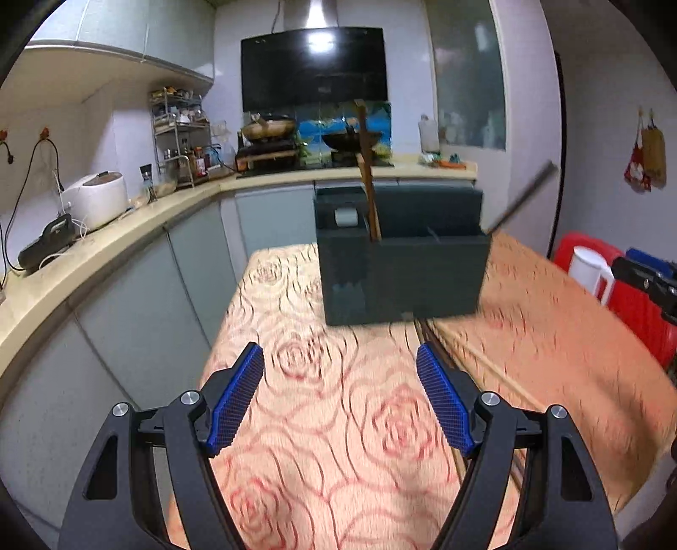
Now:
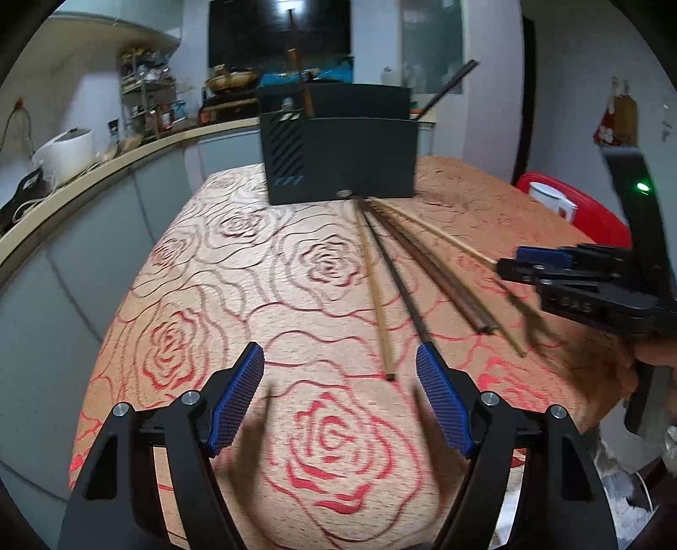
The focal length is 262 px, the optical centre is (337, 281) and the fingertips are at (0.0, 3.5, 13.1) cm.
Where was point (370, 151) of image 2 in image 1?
[440, 276]
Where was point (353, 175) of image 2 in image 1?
[418, 299]
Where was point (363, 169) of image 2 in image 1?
[428, 294]
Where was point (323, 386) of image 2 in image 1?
out of view
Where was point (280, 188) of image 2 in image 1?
[338, 297]
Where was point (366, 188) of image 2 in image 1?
[430, 309]
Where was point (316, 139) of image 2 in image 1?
[386, 266]
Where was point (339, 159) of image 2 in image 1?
[407, 285]
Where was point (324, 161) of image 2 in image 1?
[391, 287]
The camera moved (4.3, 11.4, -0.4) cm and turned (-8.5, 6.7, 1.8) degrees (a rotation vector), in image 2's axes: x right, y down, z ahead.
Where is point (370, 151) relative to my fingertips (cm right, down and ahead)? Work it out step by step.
Match in image 1: (440, 276)
Lens distortion: too large to triangulate
Depth ≈ 30.4 cm
Right of the camera ≈ 4.2 cm
Down from the camera ≈ -16.6 cm
From the fingertips = (right, down, depth) − fingertips = (4.2, -16.6, 30.4) − (0.0, 3.5, 13.1) = (4.2, -20.1, 17.3) cm
Between the fingers? no
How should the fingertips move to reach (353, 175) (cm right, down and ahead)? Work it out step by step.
Match in image 1: (418, 299)
Lens distortion: too large to triangulate
Depth ≈ 32.4 cm
Right of the camera ≈ 2.1 cm
Down from the camera ≈ -13.8 cm
From the fingertips = (right, down, depth) − fingertips = (2.1, -13.8, 32.4) − (0.0, 3.5, 13.1) = (2.1, -17.3, 19.3) cm
Between the fingers? no
